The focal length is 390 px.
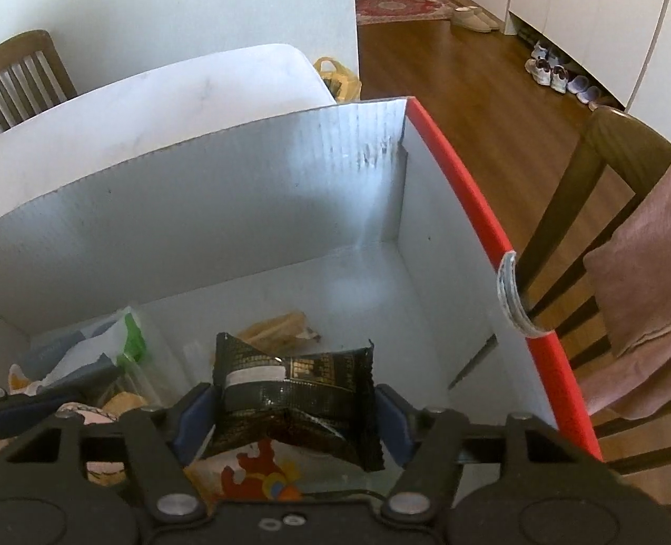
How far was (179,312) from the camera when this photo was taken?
0.702ft

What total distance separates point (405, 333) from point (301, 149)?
10.8cm

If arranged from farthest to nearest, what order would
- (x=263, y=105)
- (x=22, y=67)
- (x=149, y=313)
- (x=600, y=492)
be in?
(x=22, y=67) > (x=263, y=105) > (x=149, y=313) > (x=600, y=492)

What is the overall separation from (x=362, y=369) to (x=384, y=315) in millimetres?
82

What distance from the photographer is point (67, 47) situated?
76.5cm

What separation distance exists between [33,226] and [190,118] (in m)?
0.212

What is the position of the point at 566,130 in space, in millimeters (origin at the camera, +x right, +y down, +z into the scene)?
(993, -614, 1380)

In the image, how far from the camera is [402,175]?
18.8cm

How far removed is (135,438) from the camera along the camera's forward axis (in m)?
0.070

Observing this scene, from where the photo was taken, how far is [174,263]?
19.8 centimetres

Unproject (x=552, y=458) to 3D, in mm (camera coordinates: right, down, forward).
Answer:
(49, 39, 69)

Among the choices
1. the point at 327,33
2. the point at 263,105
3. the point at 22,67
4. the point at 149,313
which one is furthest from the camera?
the point at 327,33

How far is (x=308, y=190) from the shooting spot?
18.4cm

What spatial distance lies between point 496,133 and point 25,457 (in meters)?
1.577

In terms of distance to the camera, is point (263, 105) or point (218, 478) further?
point (263, 105)

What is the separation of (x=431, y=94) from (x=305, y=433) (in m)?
1.640

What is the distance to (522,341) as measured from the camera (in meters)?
0.105

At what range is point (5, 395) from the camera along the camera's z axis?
4.34 inches

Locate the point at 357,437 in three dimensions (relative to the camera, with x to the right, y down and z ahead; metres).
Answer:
(0.008, 0.053, 0.119)

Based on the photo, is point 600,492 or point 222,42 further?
point 222,42

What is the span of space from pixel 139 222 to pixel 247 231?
5.4 centimetres

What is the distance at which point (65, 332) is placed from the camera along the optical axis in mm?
207

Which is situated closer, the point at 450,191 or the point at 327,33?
the point at 450,191
